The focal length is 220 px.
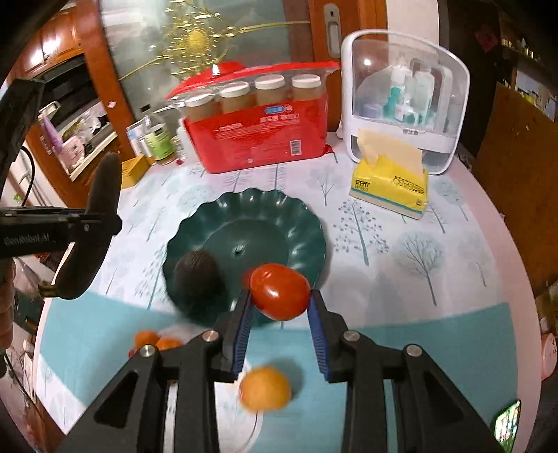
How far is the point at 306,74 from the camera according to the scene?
1.016 feet

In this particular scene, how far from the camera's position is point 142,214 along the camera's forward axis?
421 mm

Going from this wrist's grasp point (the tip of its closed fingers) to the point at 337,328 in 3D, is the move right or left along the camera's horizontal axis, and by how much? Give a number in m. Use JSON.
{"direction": "right", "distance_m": 0.023}

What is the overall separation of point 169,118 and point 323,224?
1.708ft

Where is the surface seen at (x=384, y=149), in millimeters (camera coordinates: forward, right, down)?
(311, 179, -155)

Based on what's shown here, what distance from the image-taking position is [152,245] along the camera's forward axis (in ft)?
1.169

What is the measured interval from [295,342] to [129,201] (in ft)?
1.751

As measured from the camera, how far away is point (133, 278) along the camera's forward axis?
1.025ft

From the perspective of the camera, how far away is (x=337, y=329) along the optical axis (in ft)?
0.266

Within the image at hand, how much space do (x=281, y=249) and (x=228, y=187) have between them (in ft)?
0.663

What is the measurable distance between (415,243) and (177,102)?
49.2 cm

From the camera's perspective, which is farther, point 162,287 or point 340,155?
point 340,155

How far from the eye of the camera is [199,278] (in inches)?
9.24

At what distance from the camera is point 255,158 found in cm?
43.3

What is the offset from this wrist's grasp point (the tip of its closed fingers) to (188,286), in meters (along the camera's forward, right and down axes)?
(0.107, -0.111, 0.020)

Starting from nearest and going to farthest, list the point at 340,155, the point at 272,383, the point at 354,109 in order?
the point at 272,383 → the point at 354,109 → the point at 340,155

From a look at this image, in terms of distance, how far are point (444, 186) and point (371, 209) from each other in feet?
0.710

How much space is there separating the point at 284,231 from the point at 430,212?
27.3cm

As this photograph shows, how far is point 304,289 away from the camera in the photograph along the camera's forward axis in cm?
11.6

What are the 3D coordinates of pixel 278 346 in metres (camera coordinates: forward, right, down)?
(0.230, -0.002, 0.126)

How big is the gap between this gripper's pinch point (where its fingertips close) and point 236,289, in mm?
163

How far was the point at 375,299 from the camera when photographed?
247 mm

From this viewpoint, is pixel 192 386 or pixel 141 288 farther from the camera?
pixel 141 288

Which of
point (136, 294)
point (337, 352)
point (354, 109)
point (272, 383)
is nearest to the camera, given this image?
point (337, 352)

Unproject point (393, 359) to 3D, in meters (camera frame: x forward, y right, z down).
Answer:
(0.062, 0.042, 0.045)

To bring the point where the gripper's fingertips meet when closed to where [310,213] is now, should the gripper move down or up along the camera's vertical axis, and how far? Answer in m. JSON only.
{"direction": "up", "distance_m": 0.076}
